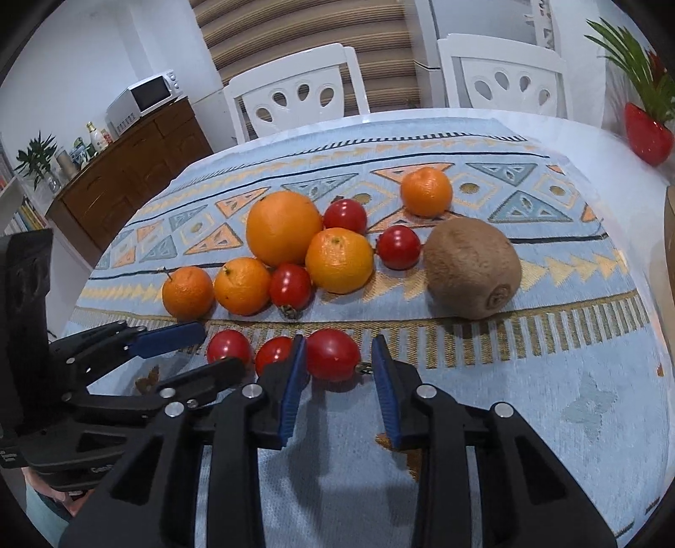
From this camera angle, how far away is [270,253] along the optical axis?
0.176 metres

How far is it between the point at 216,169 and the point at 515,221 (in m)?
0.468

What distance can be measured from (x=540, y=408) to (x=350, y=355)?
11.0 cm

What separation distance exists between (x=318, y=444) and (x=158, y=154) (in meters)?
1.687

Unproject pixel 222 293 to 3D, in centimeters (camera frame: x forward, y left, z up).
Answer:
(16.1, 7.6, -1.0)

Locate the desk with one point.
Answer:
(591,421)

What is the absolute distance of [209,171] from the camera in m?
0.423

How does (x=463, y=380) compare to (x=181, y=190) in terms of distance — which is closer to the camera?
(x=463, y=380)

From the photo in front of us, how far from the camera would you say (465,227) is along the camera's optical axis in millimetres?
124

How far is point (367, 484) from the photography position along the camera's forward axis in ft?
0.317

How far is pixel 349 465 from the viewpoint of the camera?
0.346 ft

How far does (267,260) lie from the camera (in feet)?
0.593

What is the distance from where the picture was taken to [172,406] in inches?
2.58

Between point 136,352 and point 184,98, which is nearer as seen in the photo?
point 136,352

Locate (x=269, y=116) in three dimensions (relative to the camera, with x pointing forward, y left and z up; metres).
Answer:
(0.615, 0.191, 0.454)

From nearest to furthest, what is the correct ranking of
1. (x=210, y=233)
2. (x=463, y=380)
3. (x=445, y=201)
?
(x=463, y=380) → (x=445, y=201) → (x=210, y=233)

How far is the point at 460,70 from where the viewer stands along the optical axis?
401 mm

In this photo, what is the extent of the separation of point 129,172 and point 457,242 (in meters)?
1.549
